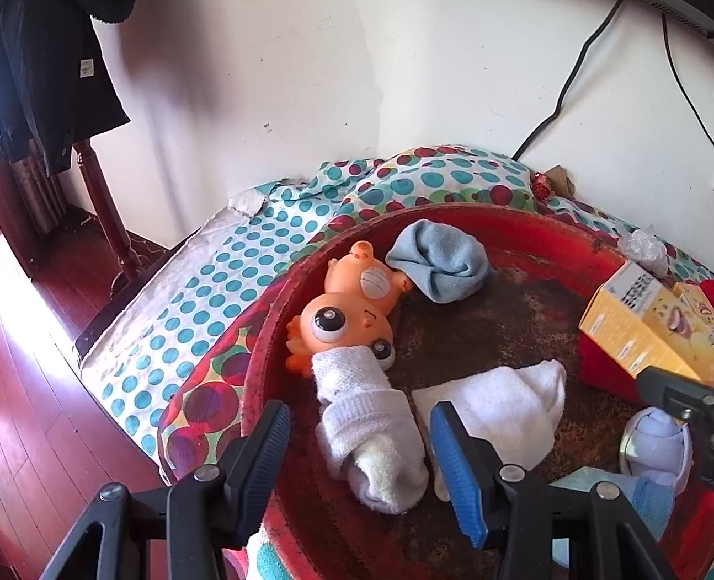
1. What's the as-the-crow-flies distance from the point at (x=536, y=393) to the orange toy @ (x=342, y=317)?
0.097 meters
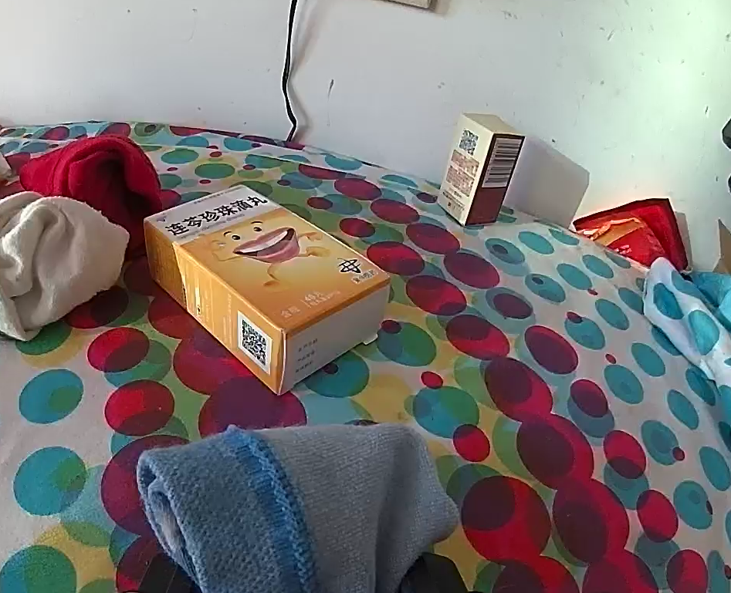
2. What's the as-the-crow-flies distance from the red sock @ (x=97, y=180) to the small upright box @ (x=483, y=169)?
0.190 meters
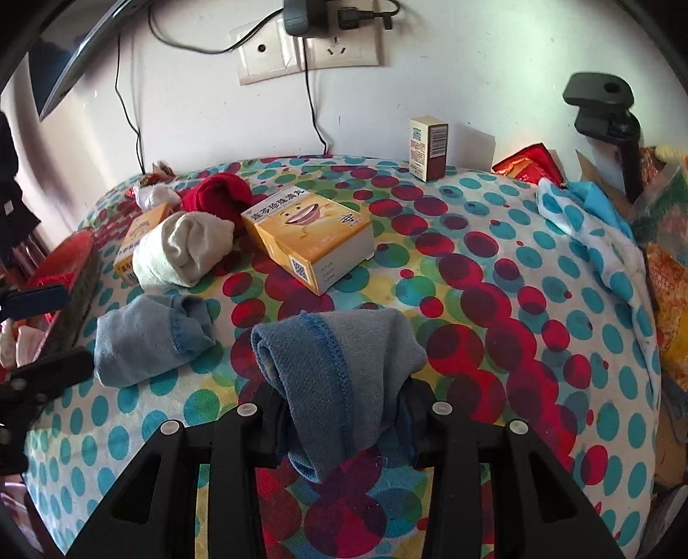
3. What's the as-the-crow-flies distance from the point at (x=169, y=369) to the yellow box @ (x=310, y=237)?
0.119 meters
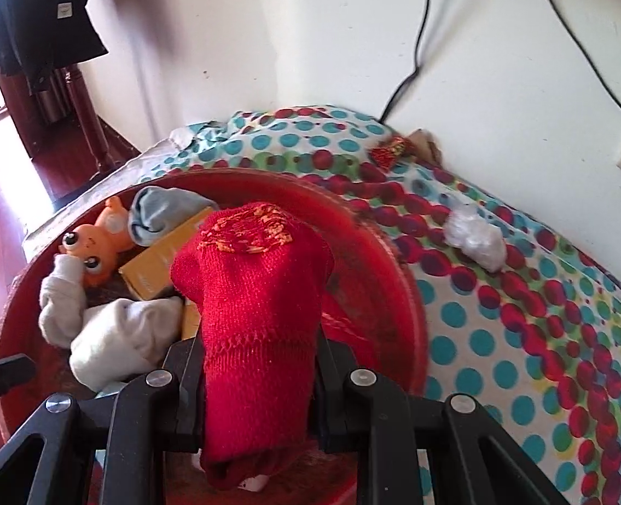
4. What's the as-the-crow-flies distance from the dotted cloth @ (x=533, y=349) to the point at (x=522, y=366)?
0.016 meters
